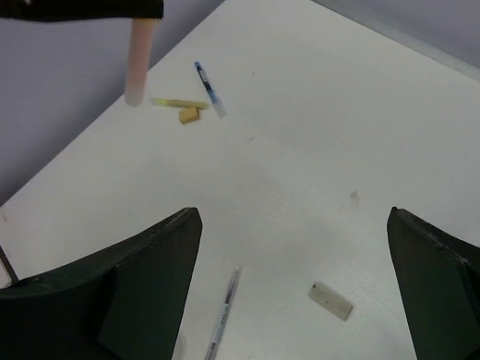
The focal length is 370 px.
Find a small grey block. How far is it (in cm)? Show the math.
Position in the image: (330, 300)
Opposite edges: (311, 287), (349, 313)
Size in the image = sqrt((349 - 311)**2 + (313 - 287)**2) = 46 px
Physical size ~ 5.5 cm
Distance from the camera = focal length * physical size / size in the image = 370 * 5.5 / 46 = 44.2 cm
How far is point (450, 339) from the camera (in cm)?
8.8
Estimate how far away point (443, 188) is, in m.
0.485
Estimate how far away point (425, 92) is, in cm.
55.4
